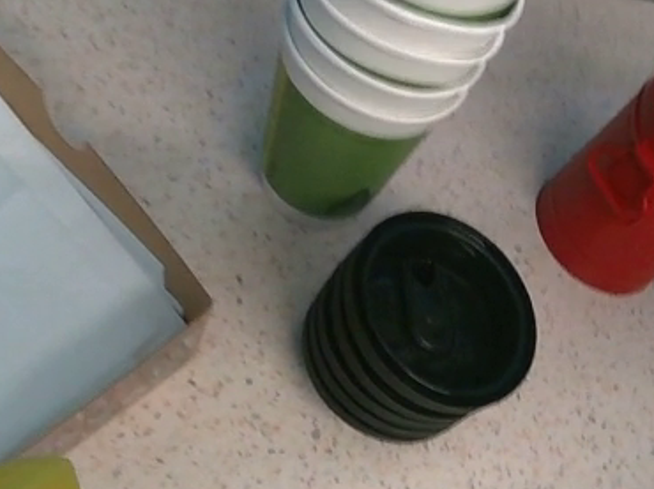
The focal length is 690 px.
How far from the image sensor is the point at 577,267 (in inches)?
15.82

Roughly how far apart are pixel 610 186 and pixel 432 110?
0.135 meters

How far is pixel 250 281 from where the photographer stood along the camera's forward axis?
346 mm

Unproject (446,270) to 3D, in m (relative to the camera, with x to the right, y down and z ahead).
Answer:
(0.056, 0.012, 0.321)

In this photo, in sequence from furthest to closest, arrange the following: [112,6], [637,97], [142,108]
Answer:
[112,6] → [142,108] → [637,97]

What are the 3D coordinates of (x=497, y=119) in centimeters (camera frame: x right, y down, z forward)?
(11.6, -8.5, 45.9)

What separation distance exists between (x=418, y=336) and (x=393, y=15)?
13.2 cm

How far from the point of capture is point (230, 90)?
1.328 ft

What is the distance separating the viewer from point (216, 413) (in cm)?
30.9

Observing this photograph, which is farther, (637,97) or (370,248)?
(637,97)

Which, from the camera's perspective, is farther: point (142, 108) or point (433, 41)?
point (142, 108)

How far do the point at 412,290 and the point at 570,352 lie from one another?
13.3 cm

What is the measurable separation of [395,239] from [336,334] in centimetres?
5.0

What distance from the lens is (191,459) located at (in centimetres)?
29.7

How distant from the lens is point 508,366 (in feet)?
0.936

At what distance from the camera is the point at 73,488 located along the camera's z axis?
95 mm

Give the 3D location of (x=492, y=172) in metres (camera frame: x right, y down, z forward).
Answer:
(0.106, -0.046, 0.432)

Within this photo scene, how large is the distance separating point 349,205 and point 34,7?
0.703 feet

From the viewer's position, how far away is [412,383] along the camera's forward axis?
0.893ft

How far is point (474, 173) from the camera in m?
0.428

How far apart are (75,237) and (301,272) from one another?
110 mm

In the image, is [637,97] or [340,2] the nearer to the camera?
[340,2]

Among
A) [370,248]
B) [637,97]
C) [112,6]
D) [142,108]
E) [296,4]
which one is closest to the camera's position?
[296,4]
